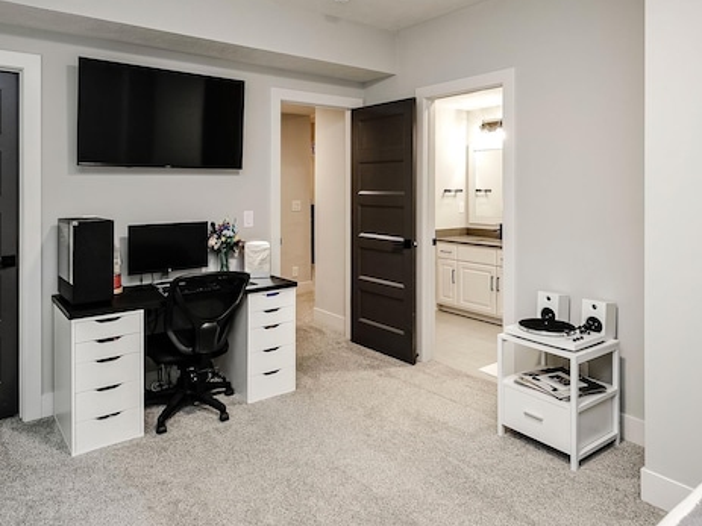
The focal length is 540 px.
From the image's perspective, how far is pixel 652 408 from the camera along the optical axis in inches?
94.1

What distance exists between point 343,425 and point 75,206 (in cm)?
209

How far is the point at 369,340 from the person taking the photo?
465 cm

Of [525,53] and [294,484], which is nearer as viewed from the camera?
[294,484]

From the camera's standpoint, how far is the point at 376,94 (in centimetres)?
458

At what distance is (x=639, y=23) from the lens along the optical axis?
289 cm

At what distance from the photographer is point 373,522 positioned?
7.30ft

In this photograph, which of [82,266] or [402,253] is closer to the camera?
[82,266]

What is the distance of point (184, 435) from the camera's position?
9.79ft

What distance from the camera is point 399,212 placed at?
4238 millimetres

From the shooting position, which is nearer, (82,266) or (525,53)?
(82,266)

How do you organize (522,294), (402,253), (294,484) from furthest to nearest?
(402,253)
(522,294)
(294,484)

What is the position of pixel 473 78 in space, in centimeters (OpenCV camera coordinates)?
(84, -128, 375)

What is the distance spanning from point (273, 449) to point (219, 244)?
1.47 metres

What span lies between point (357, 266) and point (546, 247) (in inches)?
68.3

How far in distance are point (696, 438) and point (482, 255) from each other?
3475 millimetres

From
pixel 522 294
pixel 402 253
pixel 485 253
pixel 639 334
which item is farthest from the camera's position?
pixel 485 253

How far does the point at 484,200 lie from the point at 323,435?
403 centimetres

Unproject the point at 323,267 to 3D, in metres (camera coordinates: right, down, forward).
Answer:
(-0.28, 0.04, 5.34)

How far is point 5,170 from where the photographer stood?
3018mm

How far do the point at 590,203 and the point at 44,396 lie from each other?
135 inches

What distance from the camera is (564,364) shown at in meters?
3.36

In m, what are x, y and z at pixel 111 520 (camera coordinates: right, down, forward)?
(-0.99, 1.06, 2.19)
